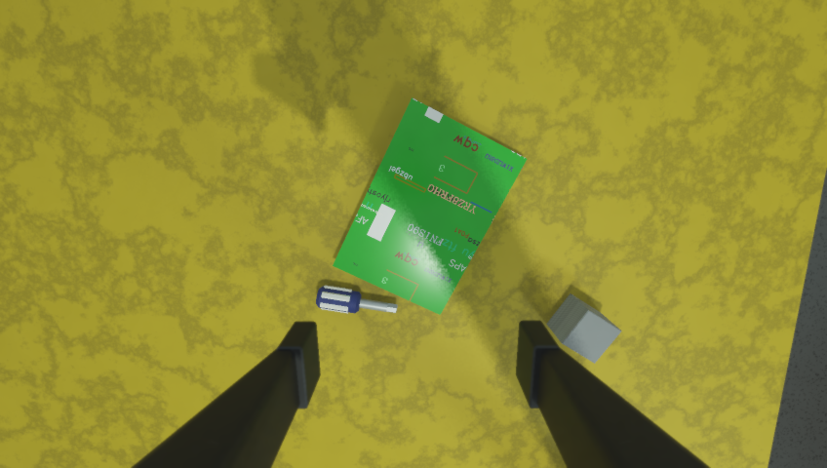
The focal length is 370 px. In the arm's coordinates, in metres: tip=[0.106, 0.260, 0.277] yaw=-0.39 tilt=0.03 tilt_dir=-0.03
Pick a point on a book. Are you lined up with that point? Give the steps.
Book: at (428, 208)
Where the gripper would land: (410, 217)
Gap right in the picture ~ 0.017 m
Gap up in the picture ~ 0.008 m
Picture right, in the arm's axes = (cos(yaw), sin(yaw)) = (cos(-0.39), sin(-0.39)) = (0.925, -0.380)
Picture up, in the arm's axes = (-sin(yaw), cos(yaw)) = (0.380, 0.925)
Move = gap right * picture right + gap up * picture up = 0.017 * (0.925, -0.380) + 0.008 * (0.380, 0.925) = (0.019, 0.001) m
New position = tip + move = (0.106, 0.260) + (0.019, 0.001) = (0.125, 0.261) m
Distance to move = sqrt(0.019**2 + 0.001**2) = 0.019 m
Lined up (within 0.02 m)? 0.019 < 0.02, so yes
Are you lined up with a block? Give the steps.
Block: at (582, 329)
Where the gripper would land: (410, 217)
Gap right in the picture ~ 0.162 m
Gap up in the picture ~ -0.105 m
Picture right, in the arm's axes = (cos(yaw), sin(yaw)) = (cos(-0.39), sin(-0.39)) = (0.925, -0.380)
Picture up, in the arm's axes = (-sin(yaw), cos(yaw)) = (0.380, 0.925)
Move = gap right * picture right + gap up * picture up = 0.162 * (0.925, -0.380) + (-0.105) * (0.380, 0.925) = (0.110, -0.159) m
New position = tip + move = (0.106, 0.260) + (0.110, -0.159) = (0.216, 0.101) m
Distance to move = sqrt(0.110**2 + (-0.159)**2) = 0.193 m
Lined up (within 0.02 m)? 0.193 >= 0.02, so no
